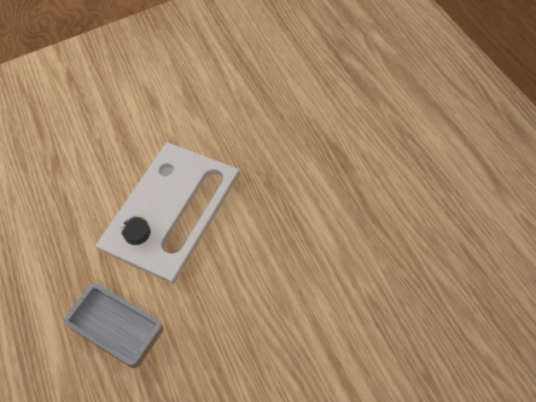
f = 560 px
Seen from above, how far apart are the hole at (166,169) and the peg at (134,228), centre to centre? about 8.0 cm
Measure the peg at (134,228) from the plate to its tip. about 1.0 cm
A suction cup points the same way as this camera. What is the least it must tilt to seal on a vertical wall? about 59 deg
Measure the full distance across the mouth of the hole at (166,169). about 1.7 cm
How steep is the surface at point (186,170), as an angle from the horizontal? about 0 deg
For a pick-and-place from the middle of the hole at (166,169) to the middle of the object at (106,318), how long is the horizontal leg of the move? about 17.6 cm
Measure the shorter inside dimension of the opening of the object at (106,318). about 3.9 cm
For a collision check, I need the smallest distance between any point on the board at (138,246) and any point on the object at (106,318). about 3.4 cm
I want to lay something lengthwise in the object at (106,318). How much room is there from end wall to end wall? about 7.6 cm
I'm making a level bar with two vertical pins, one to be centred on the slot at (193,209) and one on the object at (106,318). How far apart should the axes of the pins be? about 13.9 cm
